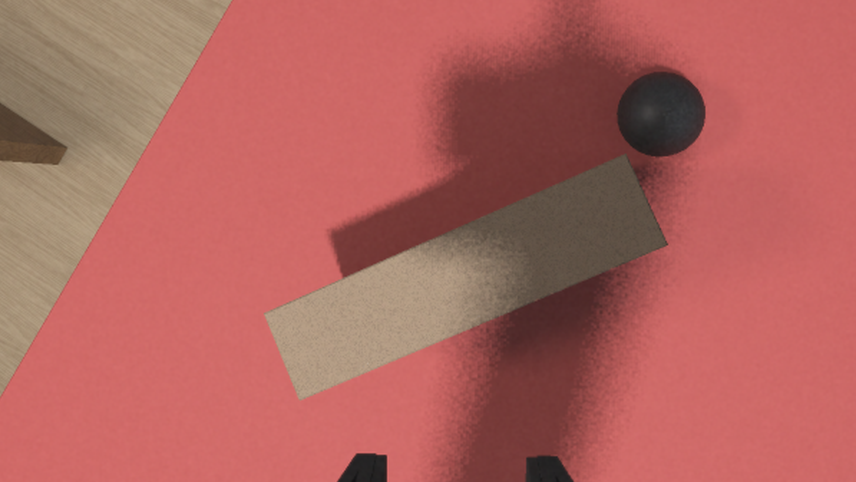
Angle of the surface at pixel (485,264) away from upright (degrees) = 90
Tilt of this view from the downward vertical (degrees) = 10
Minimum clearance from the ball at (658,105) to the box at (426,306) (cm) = 2.2
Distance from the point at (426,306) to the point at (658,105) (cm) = 19.9
